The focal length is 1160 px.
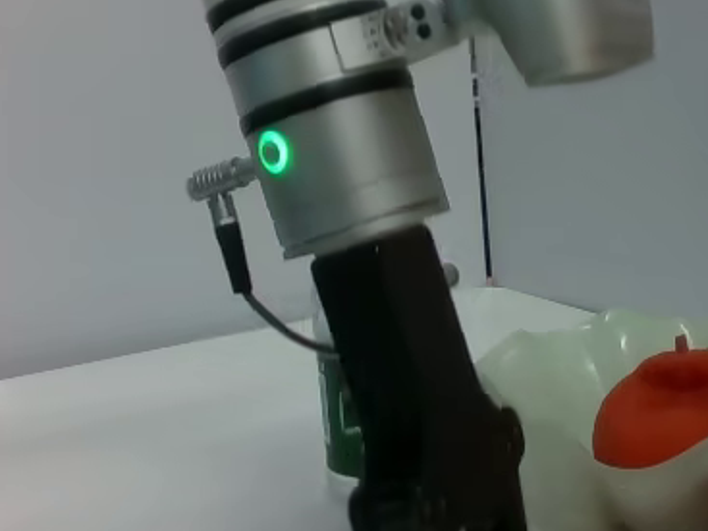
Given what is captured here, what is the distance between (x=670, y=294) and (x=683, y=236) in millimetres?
46

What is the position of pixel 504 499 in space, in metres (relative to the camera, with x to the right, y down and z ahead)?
(0.047, 0.073, 0.365)

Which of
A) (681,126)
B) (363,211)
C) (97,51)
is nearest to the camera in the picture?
(363,211)

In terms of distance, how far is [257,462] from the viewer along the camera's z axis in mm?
641

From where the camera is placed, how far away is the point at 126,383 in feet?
2.71

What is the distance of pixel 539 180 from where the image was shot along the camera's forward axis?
93.2cm

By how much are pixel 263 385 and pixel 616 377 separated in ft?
0.86

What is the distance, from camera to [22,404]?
0.80m

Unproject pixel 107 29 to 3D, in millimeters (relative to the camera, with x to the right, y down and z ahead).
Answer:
(-181, -174, 876)

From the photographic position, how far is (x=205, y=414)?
2.422 ft

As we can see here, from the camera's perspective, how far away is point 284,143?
35.9 centimetres

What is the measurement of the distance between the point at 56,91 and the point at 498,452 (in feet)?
1.96

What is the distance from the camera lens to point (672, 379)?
49.8 centimetres

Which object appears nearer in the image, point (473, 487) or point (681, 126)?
point (473, 487)

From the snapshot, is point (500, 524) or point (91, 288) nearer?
point (500, 524)

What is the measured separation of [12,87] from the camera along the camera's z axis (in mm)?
859

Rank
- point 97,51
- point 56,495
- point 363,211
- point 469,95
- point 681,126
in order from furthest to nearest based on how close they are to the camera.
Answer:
point 469,95
point 97,51
point 681,126
point 56,495
point 363,211

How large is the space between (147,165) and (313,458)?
0.35 meters

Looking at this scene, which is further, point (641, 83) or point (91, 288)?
point (91, 288)

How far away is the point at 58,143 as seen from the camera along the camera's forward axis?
0.88 m

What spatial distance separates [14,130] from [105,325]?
0.16 meters

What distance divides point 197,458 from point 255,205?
32.2 cm

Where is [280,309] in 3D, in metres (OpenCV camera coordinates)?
(-0.059, 0.036, 0.961)
